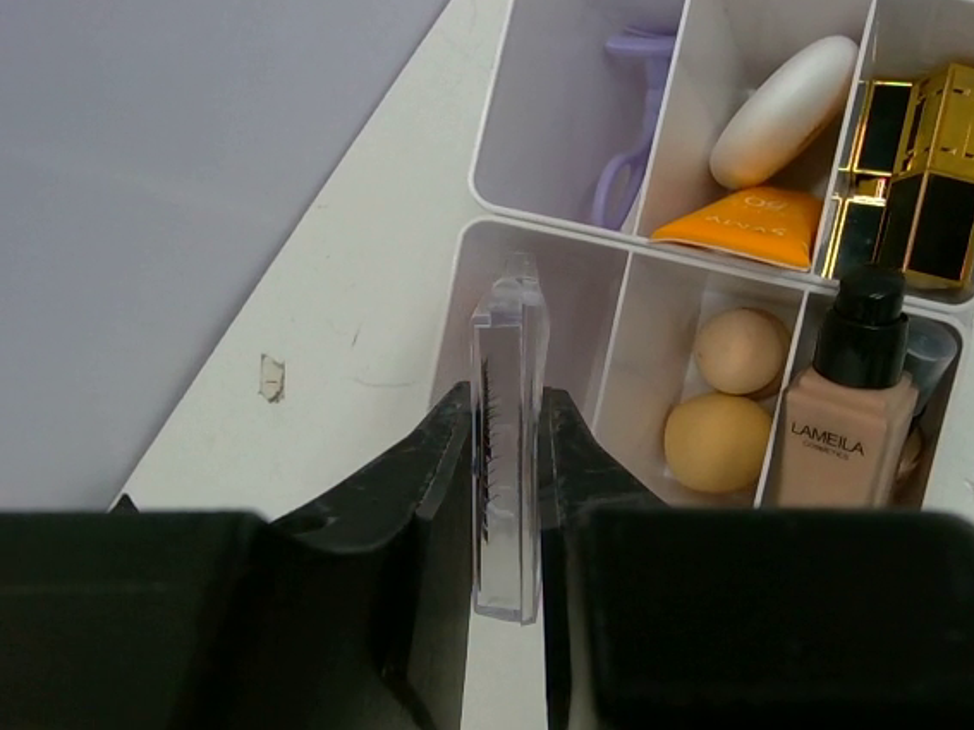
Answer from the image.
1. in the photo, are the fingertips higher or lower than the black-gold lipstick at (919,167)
lower
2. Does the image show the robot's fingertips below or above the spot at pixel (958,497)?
above
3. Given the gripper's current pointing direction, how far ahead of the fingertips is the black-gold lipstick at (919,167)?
approximately 4.3 inches
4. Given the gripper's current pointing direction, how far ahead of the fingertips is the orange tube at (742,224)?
approximately 2.8 inches
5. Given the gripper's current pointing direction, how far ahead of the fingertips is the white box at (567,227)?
approximately 2.8 inches
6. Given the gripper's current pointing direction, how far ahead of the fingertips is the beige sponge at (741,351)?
approximately 2.8 inches
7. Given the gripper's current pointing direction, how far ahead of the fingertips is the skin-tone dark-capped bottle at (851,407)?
approximately 0.8 inches
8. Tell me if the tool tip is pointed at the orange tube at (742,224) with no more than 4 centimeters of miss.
no
